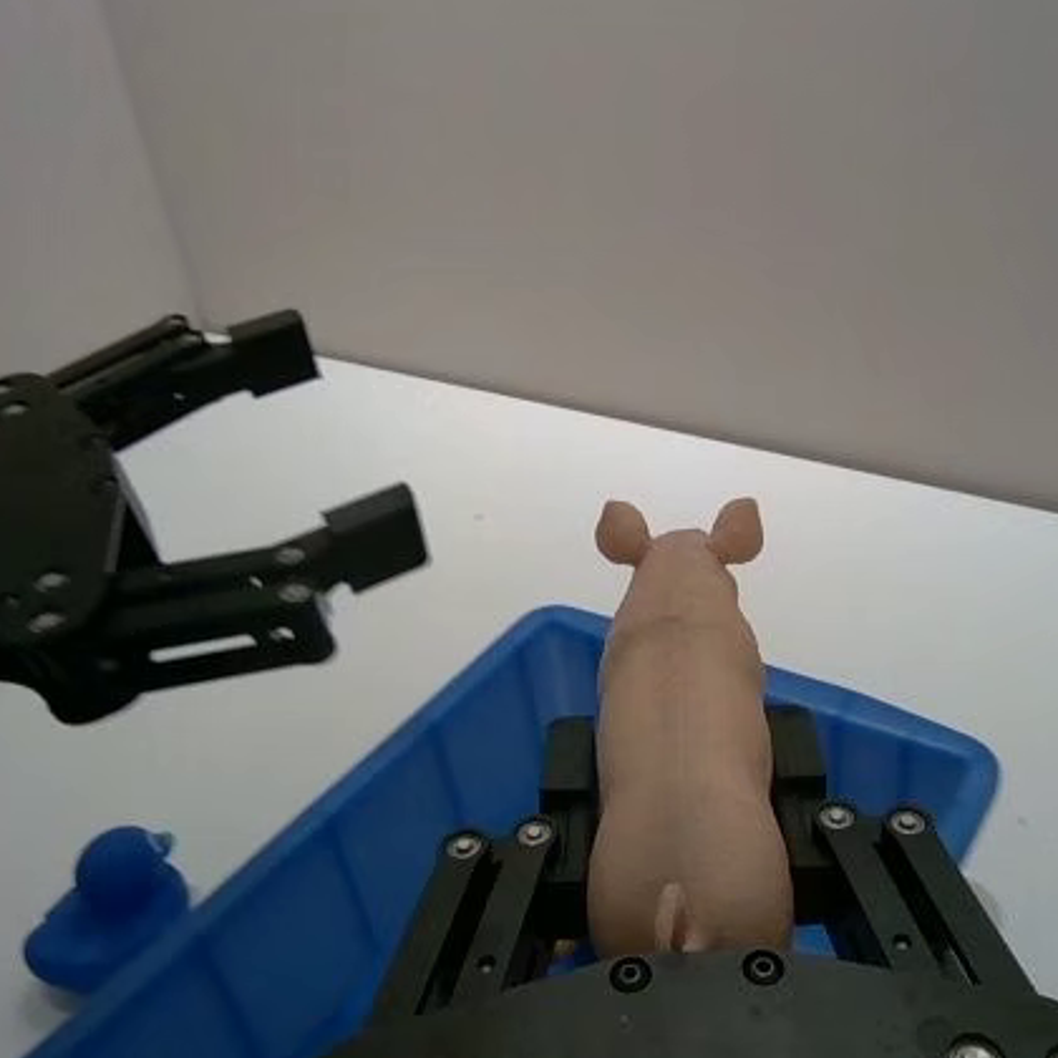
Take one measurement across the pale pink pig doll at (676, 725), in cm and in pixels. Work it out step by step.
Real span ≈ 2.6 cm
Endpoints: (598, 730), (764, 720)
Span in the image = √((764 − 598)² + (730 − 720)²) = 166 px
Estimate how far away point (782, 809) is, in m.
0.146
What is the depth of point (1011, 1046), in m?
0.096
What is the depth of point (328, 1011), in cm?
31.2
